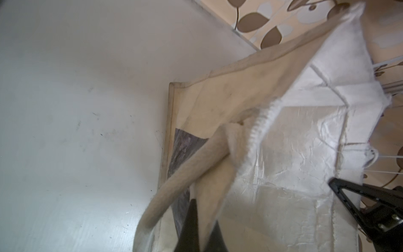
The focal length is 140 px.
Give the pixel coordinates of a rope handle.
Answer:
[175, 187]

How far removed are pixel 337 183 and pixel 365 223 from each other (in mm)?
53

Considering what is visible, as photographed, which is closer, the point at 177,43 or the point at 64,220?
the point at 64,220

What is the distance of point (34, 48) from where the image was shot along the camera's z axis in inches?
9.50

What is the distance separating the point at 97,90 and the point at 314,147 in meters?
0.40

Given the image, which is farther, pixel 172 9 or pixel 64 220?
pixel 172 9

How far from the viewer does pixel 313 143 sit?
0.766 ft

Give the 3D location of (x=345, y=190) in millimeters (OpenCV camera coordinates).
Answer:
(228, 95, 222)

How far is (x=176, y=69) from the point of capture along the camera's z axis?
36.8 centimetres

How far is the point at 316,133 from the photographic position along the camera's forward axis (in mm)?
225

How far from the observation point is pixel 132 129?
11.81 inches

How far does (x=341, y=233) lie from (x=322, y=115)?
18.8cm

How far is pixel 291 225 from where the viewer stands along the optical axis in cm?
25.6

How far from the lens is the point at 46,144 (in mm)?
235

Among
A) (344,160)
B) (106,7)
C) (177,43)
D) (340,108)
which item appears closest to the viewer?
(340,108)

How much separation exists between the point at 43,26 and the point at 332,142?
0.51 m

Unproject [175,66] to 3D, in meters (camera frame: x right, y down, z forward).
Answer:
(-0.067, -0.142, 0.366)

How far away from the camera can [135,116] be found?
30.6 cm
